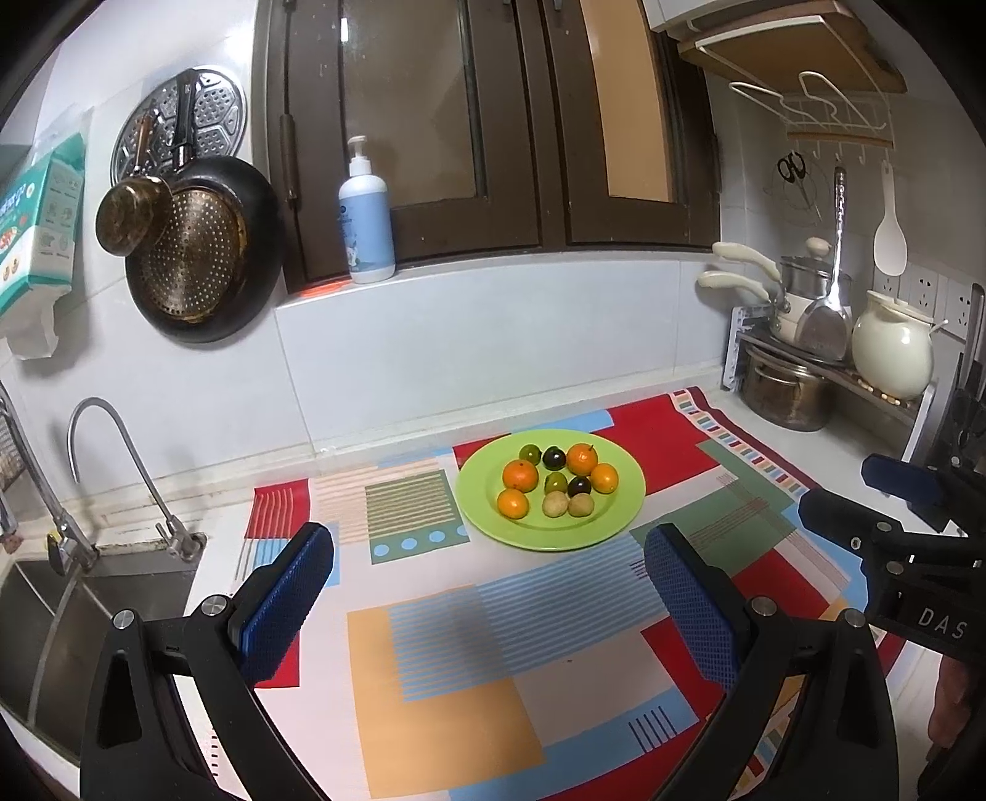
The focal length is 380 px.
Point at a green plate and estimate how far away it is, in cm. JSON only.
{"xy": [623, 515], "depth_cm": 36.3}
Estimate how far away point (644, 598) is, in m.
0.290
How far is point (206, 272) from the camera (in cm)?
29.8
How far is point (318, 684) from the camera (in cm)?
23.2
